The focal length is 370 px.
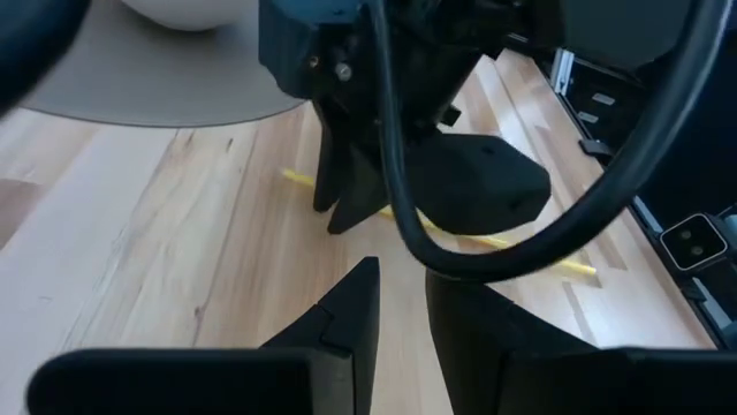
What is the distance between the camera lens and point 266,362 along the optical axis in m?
0.04

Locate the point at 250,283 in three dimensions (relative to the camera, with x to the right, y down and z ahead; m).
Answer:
(-0.069, 0.041, 0.213)

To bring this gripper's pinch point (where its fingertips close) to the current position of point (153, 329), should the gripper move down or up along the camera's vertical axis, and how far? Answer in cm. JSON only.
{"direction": "down", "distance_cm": 3.9}

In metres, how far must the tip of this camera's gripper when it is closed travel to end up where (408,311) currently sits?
0.13

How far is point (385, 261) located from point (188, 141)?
16.4 centimetres

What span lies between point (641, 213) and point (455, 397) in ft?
1.45

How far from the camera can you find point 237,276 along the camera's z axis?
0.21 meters

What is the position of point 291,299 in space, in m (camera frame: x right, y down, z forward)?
(-0.046, 0.051, 0.215)

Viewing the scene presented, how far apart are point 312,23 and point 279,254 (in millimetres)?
137

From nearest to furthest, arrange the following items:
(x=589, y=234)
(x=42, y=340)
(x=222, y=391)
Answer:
1. (x=222, y=391)
2. (x=589, y=234)
3. (x=42, y=340)

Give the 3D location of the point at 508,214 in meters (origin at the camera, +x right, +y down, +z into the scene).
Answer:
(0.062, 0.002, 0.168)

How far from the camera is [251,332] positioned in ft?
0.64

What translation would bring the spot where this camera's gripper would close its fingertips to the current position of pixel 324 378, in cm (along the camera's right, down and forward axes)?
(-1.5, -0.2, -7.2)

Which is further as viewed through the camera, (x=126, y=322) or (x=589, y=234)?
(x=126, y=322)

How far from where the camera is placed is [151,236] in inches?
8.28

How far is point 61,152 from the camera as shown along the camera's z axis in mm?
226

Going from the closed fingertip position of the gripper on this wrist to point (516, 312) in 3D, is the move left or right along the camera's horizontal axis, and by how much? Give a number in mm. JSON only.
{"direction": "right", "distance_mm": 17}

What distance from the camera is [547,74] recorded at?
2.013 ft

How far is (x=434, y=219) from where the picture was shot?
0.16m

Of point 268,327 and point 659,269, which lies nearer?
point 268,327

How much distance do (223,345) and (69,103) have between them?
0.663ft

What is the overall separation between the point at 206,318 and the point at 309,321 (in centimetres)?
14.9

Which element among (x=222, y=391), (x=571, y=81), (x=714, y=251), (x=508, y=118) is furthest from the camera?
(x=571, y=81)

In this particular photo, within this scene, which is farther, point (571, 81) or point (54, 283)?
point (571, 81)

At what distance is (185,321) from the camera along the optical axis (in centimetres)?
18.8

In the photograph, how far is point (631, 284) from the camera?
1.083ft

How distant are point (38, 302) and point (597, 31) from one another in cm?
25.1
